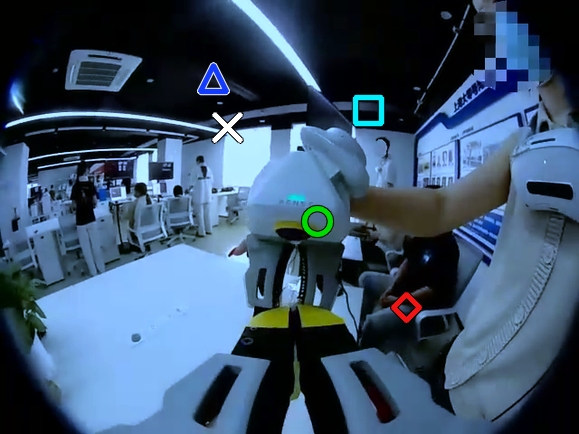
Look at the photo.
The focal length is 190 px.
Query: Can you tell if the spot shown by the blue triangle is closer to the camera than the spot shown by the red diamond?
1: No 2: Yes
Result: 1
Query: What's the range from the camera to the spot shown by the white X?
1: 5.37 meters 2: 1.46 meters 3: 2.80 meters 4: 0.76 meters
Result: 1
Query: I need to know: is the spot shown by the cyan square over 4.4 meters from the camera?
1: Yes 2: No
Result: 2
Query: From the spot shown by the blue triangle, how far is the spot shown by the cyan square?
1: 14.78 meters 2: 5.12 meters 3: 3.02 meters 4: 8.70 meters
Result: 3
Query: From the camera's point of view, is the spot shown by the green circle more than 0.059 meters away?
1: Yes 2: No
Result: 1
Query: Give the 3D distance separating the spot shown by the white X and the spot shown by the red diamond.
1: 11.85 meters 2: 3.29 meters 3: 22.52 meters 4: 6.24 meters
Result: 4
